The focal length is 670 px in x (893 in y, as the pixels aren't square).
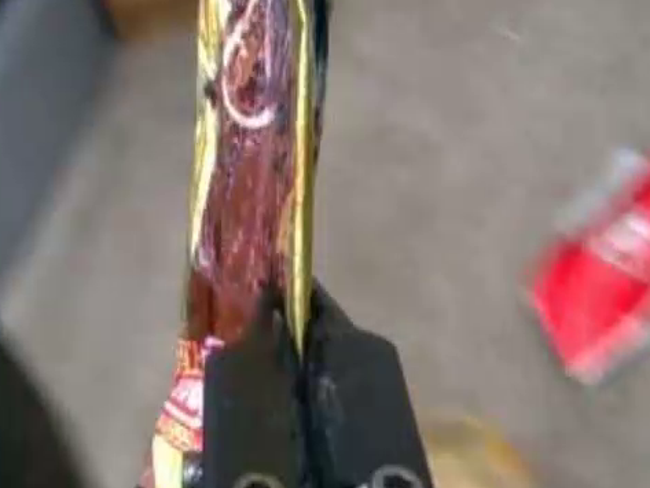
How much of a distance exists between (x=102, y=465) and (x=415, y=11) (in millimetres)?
601

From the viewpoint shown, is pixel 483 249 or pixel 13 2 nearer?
pixel 483 249

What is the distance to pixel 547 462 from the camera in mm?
530

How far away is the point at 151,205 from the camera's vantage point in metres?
0.874

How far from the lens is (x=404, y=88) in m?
0.851

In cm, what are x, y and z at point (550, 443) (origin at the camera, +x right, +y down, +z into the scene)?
(17.2, 11.7, 53.9)

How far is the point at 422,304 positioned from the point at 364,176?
0.171m

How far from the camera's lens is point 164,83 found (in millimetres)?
1048

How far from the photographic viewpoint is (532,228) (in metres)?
0.668

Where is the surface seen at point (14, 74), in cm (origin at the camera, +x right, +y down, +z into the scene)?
(-44.8, -18.5, 92.8)

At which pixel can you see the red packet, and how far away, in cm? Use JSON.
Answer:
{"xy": [634, 261], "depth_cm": 57.3}

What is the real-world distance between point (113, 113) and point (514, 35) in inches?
23.20

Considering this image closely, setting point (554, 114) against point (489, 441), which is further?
point (554, 114)

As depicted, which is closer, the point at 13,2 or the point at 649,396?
the point at 649,396

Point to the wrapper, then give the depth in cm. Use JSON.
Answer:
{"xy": [257, 96], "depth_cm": 13.7}

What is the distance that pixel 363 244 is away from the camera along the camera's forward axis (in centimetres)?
72.1

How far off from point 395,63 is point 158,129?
0.344m

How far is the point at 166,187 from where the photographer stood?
2.912ft

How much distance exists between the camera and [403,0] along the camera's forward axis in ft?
3.161
